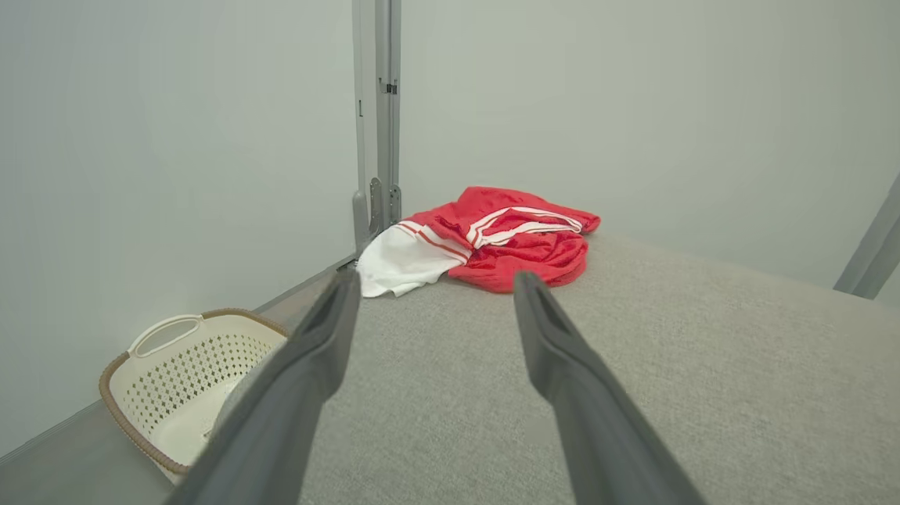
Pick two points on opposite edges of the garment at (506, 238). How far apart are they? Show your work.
Physical size ≈ 24.8 cm
Edges: (370, 243), (581, 236)
Apparent size = √((581 - 370)² + (243 - 236)²) = 211 px
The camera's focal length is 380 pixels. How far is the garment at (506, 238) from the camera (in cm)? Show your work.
Distance from the camera = focal length × physical size / apparent size = 380 × 24.8 / 211 = 44.7 cm
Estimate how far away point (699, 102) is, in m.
0.666
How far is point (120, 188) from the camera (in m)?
0.523
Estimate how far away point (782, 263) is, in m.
0.693
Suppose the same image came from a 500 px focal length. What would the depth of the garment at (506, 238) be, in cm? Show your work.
Distance from the camera = focal length × physical size / apparent size = 500 × 24.8 / 211 = 58.8 cm
